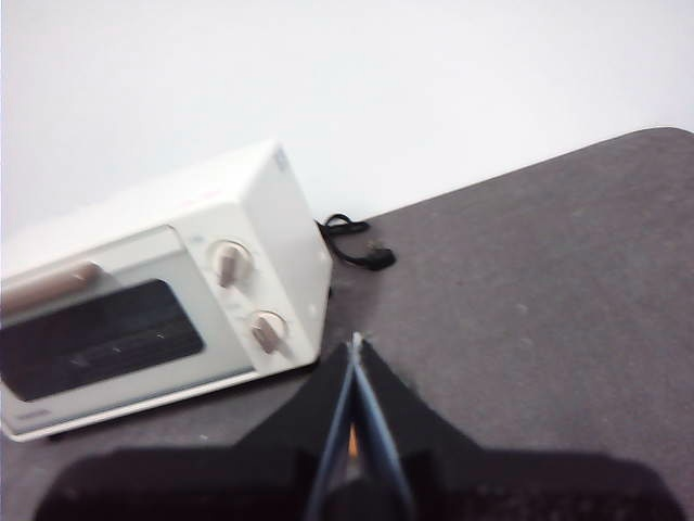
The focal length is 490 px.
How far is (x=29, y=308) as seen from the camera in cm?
45.5

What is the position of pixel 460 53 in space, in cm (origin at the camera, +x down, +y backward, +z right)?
(-29.3, -70.2, 14.9)

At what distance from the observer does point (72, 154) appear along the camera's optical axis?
0.782 meters

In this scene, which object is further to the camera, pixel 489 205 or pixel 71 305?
pixel 489 205

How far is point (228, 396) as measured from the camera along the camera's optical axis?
1.707ft

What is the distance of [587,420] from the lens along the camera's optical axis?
0.350 m

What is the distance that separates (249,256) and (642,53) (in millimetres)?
638

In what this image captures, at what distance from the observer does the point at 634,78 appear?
712 millimetres

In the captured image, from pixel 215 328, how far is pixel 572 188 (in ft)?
1.639

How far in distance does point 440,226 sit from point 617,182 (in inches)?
9.14

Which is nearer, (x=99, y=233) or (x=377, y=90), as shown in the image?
(x=99, y=233)

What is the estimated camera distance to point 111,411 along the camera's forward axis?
0.516 metres

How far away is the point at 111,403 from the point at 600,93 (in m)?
0.760

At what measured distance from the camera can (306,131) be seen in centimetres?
75.7

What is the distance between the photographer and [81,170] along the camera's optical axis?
795 millimetres

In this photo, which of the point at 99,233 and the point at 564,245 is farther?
the point at 564,245

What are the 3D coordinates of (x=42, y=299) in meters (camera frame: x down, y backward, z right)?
(0.035, -0.424, -0.270)
